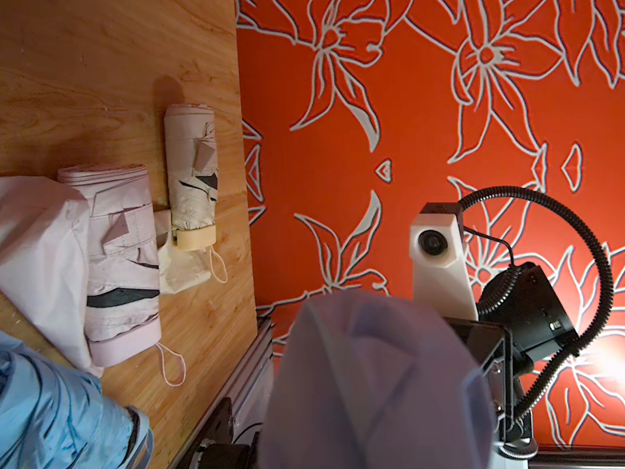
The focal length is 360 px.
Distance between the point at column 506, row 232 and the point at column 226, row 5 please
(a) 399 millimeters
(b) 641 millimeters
(b)
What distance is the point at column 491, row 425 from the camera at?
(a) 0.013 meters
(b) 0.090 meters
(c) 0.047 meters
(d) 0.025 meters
(b)
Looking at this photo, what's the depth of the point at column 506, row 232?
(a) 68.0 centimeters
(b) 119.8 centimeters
(a)
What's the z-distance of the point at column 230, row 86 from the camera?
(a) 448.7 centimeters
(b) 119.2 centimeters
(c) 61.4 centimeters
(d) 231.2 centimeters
(c)
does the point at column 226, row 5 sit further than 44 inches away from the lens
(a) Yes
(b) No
(b)
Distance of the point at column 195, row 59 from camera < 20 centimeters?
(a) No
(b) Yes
(a)
